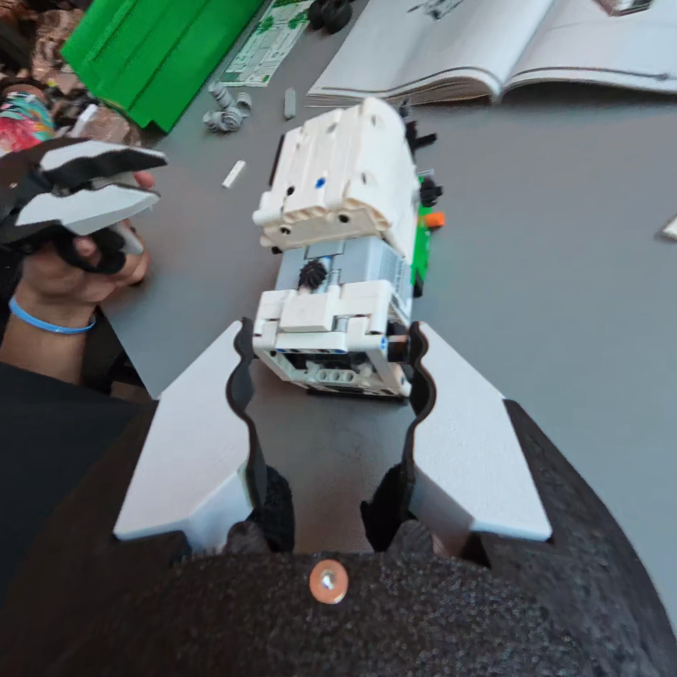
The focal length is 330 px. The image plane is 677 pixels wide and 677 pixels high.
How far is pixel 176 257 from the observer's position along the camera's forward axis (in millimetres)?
352

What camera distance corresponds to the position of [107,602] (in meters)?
0.048

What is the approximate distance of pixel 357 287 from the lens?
0.147 m

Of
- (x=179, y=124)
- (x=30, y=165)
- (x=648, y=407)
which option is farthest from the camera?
(x=179, y=124)

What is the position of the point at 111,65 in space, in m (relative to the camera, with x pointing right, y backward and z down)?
(-0.267, -0.398, -0.318)

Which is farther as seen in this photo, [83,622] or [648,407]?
[648,407]

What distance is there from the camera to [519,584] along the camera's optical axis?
51 millimetres

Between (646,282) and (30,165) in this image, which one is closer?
(646,282)

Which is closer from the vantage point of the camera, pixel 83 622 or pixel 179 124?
pixel 83 622

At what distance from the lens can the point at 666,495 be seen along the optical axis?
0.124 m

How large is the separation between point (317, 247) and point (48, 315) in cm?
31.6

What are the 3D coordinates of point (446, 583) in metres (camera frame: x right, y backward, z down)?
(0.016, -0.047, 0.037)

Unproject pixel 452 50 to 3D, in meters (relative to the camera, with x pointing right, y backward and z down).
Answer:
(0.079, -0.241, -0.200)

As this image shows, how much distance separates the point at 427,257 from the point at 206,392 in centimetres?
16.4

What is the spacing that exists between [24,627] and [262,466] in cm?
4.4

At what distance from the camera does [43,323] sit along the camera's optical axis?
0.319 metres

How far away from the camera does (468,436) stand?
0.078 m

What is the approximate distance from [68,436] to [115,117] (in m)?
0.462

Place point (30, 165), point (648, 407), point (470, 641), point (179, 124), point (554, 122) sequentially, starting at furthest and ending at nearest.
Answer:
point (179, 124)
point (30, 165)
point (554, 122)
point (648, 407)
point (470, 641)

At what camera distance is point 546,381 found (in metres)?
0.157

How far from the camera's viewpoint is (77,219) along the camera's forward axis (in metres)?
0.220

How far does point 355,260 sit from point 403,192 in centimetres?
4.5

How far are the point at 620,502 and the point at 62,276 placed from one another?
0.411m
